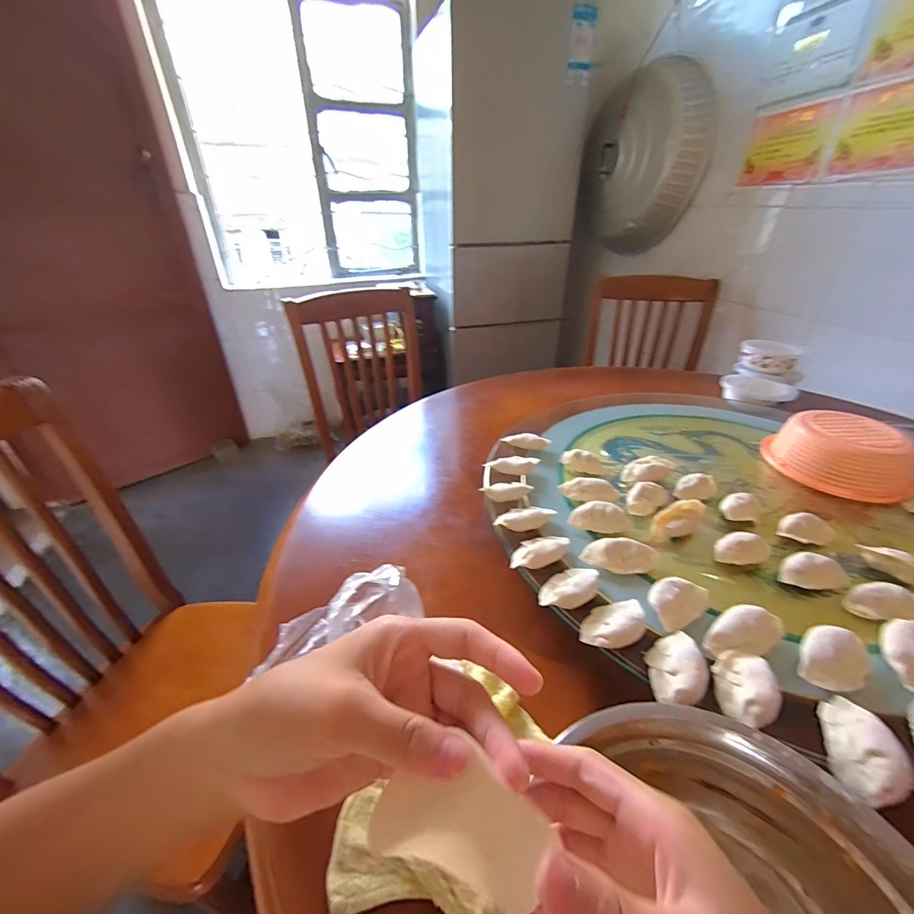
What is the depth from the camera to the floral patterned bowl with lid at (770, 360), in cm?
88.5
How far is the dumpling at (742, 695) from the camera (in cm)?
32.1
